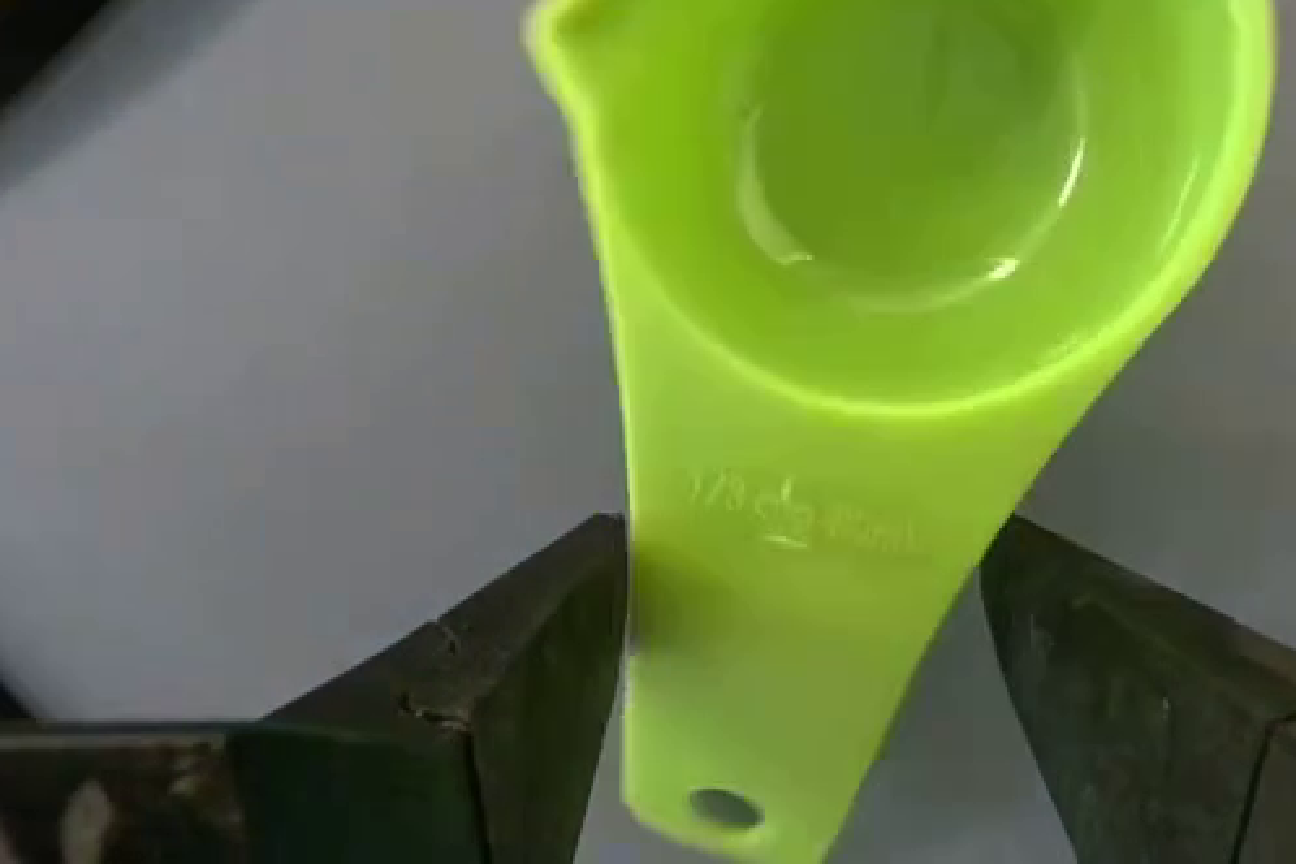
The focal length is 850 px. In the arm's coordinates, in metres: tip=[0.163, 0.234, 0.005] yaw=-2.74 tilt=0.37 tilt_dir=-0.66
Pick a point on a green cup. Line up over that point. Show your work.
Green cup: pixel (917, 121)
Where the gripper would land: (808, 549)
Offset right in the image ≈ 0.014 m
Offset up in the image ≈ 0.055 m
Image right, in the arm's axes = (cos(yaw), sin(yaw)) = (cos(-2.74), sin(-2.74)) = (-0.920, -0.391)
Image up, in the arm's axes = (-sin(yaw), cos(yaw)) = (0.391, -0.920)
Move = offset right × image right + offset up × image up = 0.014 × (-0.920, -0.391) + 0.055 × (0.391, -0.920) = (0.009, -0.056) m
Target = tip + move = (0.163, 0.234) + (0.009, -0.056) = (0.172, 0.178) m
Length of the move = √(0.009² + (-0.056)²) = 0.057 m
Lined up before the move (within 0.02 m)? 0.057 ≥ 0.02, so no
